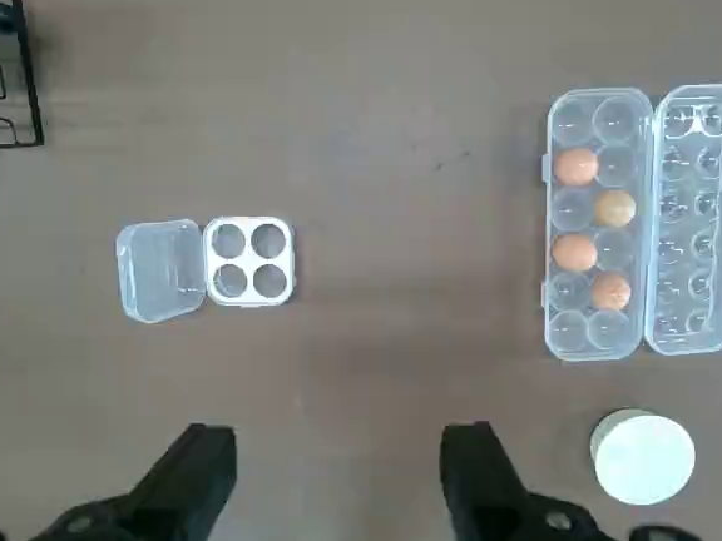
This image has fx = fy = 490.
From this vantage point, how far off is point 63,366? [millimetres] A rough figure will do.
~625mm
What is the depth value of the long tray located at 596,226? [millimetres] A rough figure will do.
~537mm
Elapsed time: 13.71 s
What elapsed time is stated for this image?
The stated elapsed time is 13.71 seconds.
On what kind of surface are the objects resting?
The objects are resting on a flat, smooth, greyish-brown surface.
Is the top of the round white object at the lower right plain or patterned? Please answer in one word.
Plain.
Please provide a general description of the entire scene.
The photo shows a greyish-brown surface with a small open container on the left and a larger open clear carton holding four eggs on the right. A round white object sits at the lower right, and part of a black frame is visible at the upper left. Two dark gripper parts extend into view from the bottom edge.
